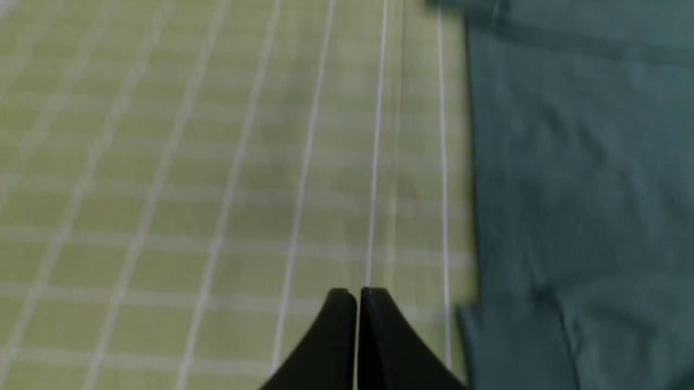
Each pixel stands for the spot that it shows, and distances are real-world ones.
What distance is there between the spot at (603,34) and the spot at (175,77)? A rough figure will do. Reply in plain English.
Around 15 in.

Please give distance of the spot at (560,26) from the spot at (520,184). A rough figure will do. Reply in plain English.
It comes to 8 in.

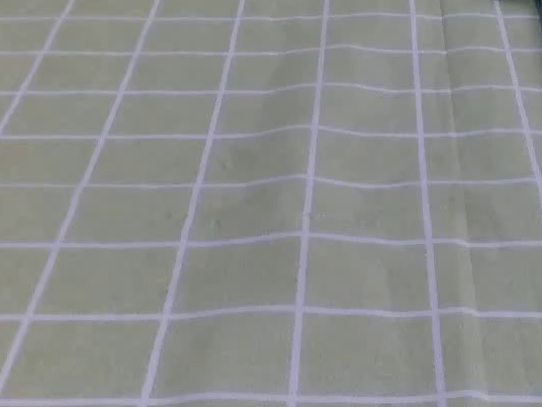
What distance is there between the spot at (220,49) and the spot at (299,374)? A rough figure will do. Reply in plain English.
Around 9 in.

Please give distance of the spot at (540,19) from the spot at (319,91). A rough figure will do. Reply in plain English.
It comes to 5 in.

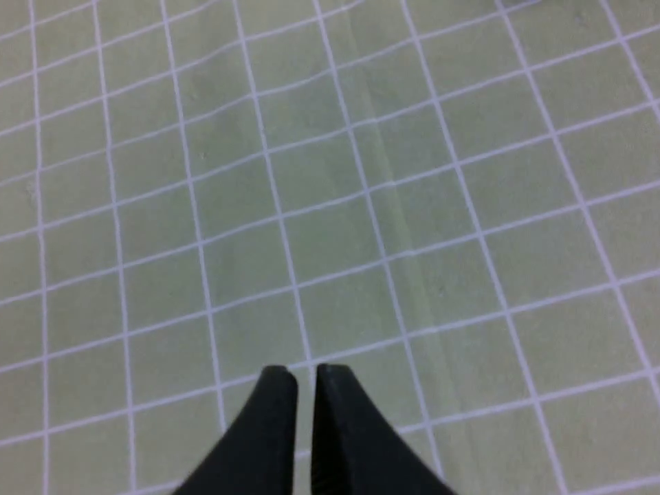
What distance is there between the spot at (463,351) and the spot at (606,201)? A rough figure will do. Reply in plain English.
Around 4 in.

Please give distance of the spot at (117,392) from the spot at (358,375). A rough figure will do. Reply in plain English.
It comes to 5 in.

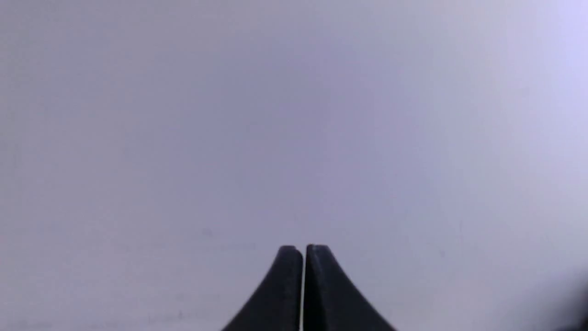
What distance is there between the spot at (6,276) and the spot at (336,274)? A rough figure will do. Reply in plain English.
Around 12 in.

